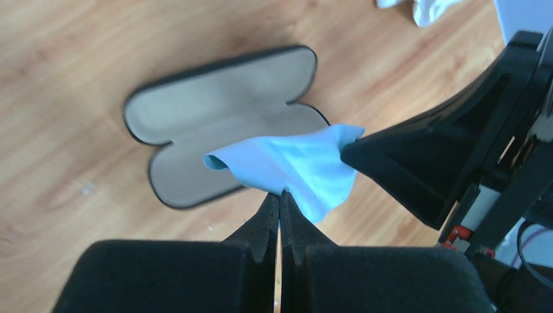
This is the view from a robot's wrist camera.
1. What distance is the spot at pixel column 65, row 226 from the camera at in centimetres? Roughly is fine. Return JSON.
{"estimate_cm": 22}
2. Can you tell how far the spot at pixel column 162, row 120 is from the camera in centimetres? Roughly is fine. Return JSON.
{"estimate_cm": 22}
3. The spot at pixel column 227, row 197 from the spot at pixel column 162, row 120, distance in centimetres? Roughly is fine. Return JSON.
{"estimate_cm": 9}
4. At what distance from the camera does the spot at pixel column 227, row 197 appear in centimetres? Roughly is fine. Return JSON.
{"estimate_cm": 27}
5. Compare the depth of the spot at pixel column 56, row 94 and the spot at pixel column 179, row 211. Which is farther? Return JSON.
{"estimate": "spot at pixel column 179, row 211"}
